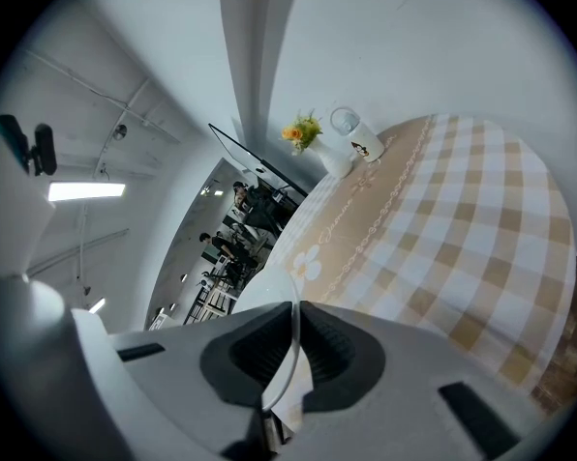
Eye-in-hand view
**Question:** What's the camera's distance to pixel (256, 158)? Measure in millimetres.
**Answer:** about 1164 millimetres

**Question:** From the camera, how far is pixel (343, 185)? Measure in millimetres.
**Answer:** about 546 millimetres

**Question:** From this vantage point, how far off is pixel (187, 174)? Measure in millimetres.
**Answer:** about 2650 millimetres

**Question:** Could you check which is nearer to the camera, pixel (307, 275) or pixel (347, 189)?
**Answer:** pixel (307, 275)

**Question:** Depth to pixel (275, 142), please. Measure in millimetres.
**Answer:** about 1403 millimetres

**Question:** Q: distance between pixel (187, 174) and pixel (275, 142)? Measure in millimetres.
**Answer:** about 2384 millimetres

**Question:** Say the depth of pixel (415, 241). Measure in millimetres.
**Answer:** about 186 millimetres

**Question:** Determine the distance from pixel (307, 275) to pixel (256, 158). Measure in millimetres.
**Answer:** about 1122 millimetres

